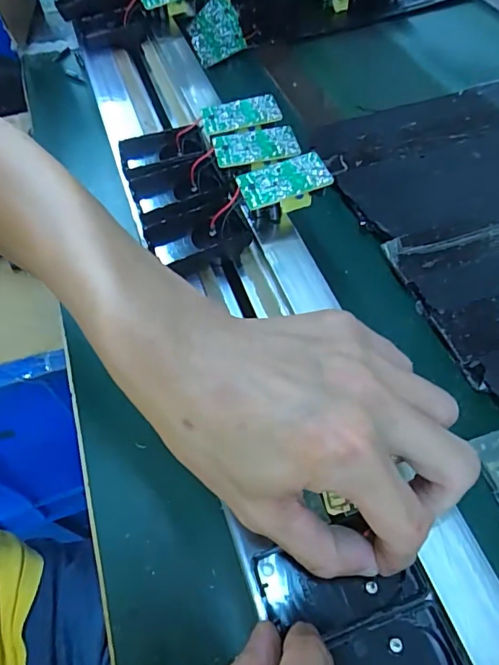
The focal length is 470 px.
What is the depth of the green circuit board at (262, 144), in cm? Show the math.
Edge pixels: (214, 153), (297, 139)
Physical span ≈ 6.4 cm
Apparent span = sqrt((297 - 214)^2 + (153 - 139)^2) = 84 px
Depth = focal length * physical span / apparent span = 470 * 6.4 / 84 = 35.8 cm
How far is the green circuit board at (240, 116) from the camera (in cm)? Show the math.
Edge pixels: (200, 123), (278, 105)
Physical span ≈ 6.6 cm
Apparent span = sqrt((278 - 200)^2 + (123 - 105)^2) = 80 px
Depth = focal length * physical span / apparent span = 470 * 6.6 / 80 = 38.8 cm
